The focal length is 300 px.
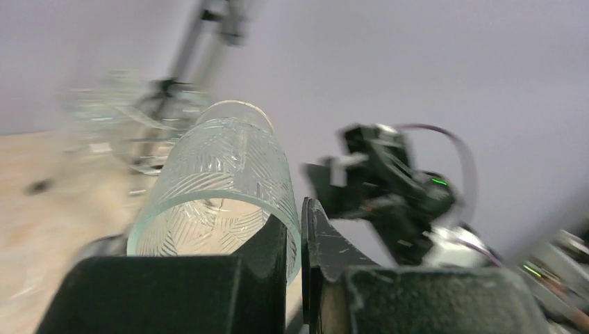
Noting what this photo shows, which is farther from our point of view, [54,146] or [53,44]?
[54,146]

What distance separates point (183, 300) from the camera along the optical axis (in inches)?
1.23

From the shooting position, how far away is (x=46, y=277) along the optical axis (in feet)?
1.55

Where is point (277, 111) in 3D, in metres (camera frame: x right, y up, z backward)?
(-0.067, 0.170, -0.926)

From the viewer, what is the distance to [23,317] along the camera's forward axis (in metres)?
0.42

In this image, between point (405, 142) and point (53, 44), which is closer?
point (405, 142)

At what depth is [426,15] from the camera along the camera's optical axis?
704 millimetres

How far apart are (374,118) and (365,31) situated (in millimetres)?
223

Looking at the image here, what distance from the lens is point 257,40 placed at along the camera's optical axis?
0.90 m

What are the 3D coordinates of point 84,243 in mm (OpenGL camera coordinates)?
(-396, -141, -546)

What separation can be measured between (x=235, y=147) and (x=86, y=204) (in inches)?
24.84

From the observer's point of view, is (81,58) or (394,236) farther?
(81,58)

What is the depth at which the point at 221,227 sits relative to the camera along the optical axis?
0.15 m

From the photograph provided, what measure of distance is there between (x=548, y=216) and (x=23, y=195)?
1112 mm

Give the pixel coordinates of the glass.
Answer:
(222, 181)

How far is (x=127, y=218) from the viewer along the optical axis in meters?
0.64

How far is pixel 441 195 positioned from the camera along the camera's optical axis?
385mm

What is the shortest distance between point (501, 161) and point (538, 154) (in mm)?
74
